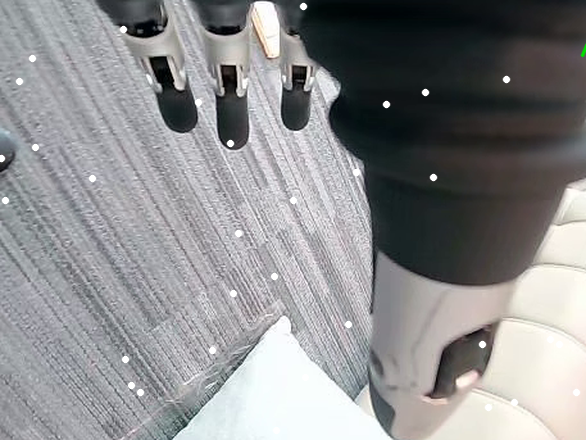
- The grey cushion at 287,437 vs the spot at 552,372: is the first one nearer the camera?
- Yes
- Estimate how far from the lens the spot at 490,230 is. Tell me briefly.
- About 6.0 cm.
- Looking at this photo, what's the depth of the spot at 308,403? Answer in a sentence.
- The camera is 57.8 cm from the spot at 308,403.
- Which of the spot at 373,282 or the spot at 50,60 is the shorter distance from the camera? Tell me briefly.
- The spot at 373,282, by the look of it.
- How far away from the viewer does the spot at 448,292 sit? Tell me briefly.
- 6.9 cm from the camera.
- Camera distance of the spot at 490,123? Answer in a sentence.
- It's about 5.3 cm away.
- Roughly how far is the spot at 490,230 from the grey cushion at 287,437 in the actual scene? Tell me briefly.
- Around 56.4 cm, point to point.
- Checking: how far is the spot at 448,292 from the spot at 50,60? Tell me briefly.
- Roughly 60.6 cm.
